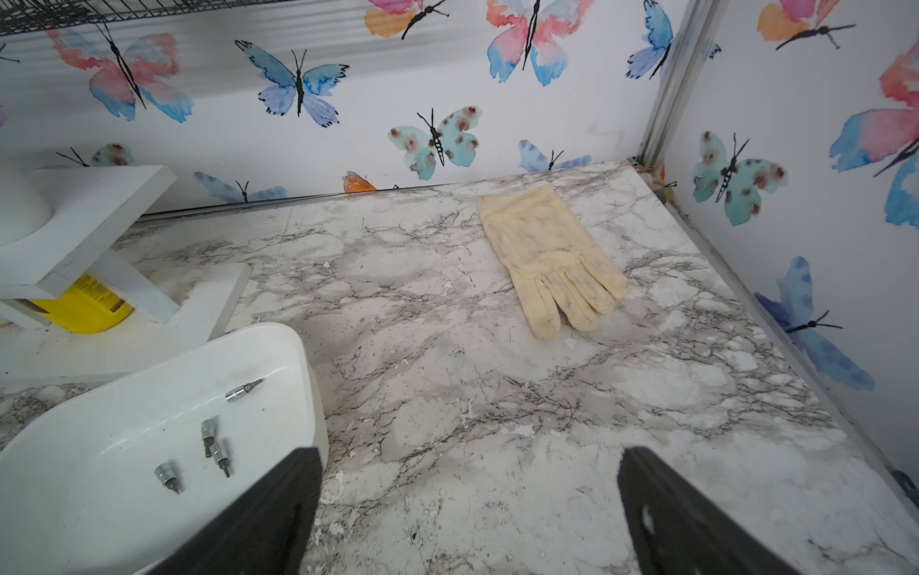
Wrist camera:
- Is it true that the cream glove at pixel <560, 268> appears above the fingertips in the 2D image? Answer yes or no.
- Yes
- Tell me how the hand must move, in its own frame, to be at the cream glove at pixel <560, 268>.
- 12.4 cm to the right / 7.9 cm down / 31.8 cm forward
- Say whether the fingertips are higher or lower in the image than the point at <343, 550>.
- Higher
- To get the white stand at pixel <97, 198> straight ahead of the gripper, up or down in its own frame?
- Up
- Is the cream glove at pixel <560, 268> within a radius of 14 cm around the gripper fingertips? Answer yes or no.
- No
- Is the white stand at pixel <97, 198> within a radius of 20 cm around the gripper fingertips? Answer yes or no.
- No
